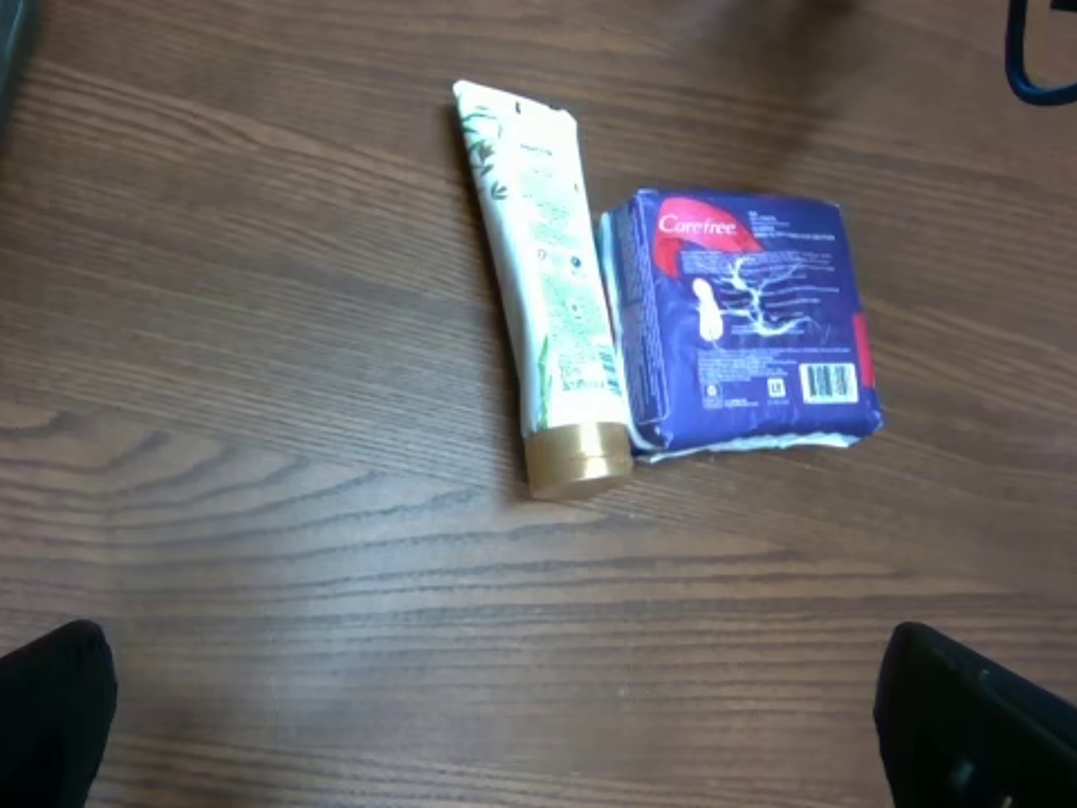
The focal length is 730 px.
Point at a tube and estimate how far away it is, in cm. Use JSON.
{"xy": [521, 135], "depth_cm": 36.6}
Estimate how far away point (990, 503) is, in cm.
42.5
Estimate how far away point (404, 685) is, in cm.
31.8
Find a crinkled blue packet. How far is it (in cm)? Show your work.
Pixel: (737, 315)
Opposite edges: (717, 194), (760, 448)
Size in pixels = sqrt((760 - 717)**2 + (448 - 194)**2) = 258 px
Real size ~ 12.5 cm
Distance from the camera = focal length * real size / size in pixels = 730 * 12.5 / 258 = 35.4 cm
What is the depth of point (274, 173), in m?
0.356
